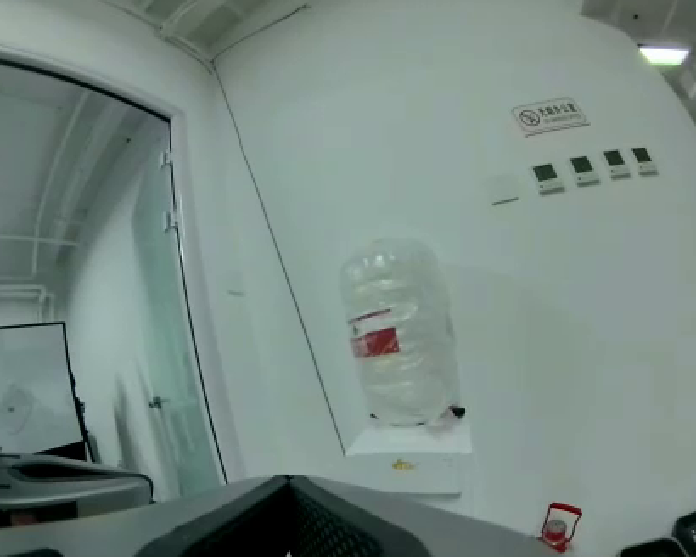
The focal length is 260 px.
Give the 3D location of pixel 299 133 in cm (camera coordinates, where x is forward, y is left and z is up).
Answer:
(102.5, 17.6, 60.4)

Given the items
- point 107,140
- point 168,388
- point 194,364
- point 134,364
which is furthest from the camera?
point 107,140

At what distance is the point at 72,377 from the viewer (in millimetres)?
1014

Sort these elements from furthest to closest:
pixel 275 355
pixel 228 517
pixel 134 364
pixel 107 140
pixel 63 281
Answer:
pixel 63 281, pixel 107 140, pixel 134 364, pixel 275 355, pixel 228 517

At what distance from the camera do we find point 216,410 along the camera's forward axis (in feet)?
2.335

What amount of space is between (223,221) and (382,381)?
36.37 inches

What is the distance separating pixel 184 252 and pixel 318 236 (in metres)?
0.490

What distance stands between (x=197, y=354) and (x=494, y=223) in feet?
3.378

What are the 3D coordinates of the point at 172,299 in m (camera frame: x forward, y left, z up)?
(0.860, 0.681, -0.056)

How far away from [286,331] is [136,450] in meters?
1.753

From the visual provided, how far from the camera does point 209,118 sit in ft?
3.870

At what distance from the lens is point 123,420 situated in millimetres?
1327

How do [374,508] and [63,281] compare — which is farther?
[63,281]

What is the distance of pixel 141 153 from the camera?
1.518 m

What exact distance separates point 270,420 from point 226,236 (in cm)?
80.6

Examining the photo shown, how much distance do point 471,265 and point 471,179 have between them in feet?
0.897

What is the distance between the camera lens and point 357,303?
0.655 metres

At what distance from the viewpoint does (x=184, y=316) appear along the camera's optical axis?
778 mm

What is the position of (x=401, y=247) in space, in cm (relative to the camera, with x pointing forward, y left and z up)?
(63.1, -12.7, 7.6)

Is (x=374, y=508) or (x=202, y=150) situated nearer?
(x=374, y=508)

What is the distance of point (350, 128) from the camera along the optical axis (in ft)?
3.128

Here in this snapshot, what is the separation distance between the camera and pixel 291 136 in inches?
40.78

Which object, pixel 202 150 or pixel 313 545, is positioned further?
pixel 202 150
